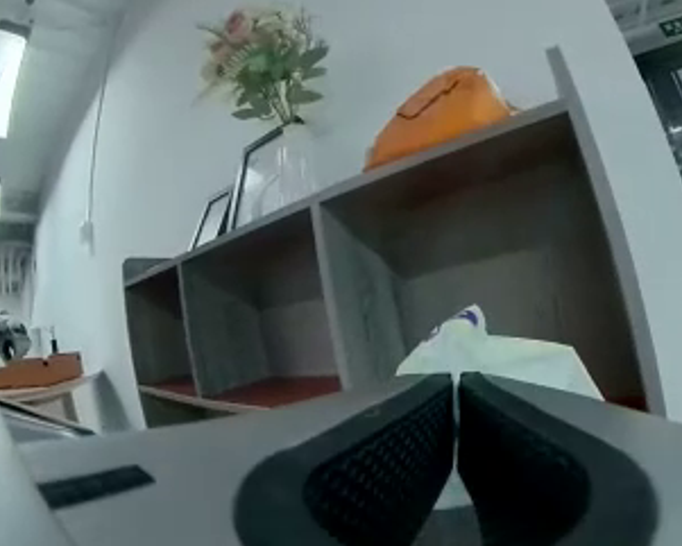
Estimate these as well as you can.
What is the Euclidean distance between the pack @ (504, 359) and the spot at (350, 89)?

49.8 centimeters

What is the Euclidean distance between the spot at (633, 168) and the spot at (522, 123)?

16.3 centimeters

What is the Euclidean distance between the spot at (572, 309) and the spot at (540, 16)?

36.1 centimeters

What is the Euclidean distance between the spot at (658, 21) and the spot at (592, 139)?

286.4 centimeters

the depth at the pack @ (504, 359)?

10.9 centimeters

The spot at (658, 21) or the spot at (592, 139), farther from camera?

the spot at (658, 21)

